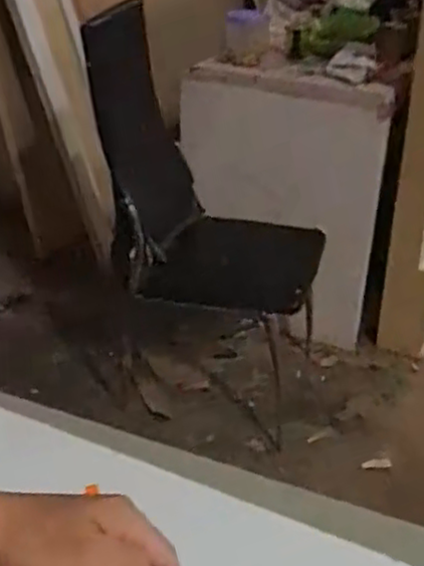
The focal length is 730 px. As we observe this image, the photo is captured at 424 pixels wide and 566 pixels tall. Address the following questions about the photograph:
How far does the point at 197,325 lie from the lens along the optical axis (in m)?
2.097

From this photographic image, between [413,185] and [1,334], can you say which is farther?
[1,334]

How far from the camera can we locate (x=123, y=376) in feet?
7.008

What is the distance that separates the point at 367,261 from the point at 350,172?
27.2 cm

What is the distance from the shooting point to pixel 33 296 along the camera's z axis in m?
2.325

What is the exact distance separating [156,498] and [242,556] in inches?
3.70

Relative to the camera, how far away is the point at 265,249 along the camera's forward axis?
6.743 feet

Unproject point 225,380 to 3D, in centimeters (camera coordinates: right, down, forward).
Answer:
(3.9, 28.0, 206.9)

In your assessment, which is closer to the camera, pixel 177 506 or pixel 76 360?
pixel 177 506

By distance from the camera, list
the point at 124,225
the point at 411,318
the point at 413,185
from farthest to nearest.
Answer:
1. the point at 411,318
2. the point at 413,185
3. the point at 124,225

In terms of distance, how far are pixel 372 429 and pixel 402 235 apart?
58.8 centimetres

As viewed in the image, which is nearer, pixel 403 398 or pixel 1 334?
pixel 403 398

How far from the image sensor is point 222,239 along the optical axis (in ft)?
6.819

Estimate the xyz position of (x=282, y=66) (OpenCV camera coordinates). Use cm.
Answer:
(19.0, -57.4, 200.1)

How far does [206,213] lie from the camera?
2.070 m

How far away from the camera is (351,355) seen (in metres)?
2.183

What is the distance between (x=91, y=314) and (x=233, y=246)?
1.536ft

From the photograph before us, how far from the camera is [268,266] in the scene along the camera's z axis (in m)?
2.056

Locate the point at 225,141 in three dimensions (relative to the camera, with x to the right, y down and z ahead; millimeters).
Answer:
(37, -379, 2002)

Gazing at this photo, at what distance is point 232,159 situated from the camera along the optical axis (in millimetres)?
2011

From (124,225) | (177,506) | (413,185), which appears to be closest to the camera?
(177,506)

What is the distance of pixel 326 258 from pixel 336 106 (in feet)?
1.369

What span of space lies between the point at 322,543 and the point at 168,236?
1.597 m
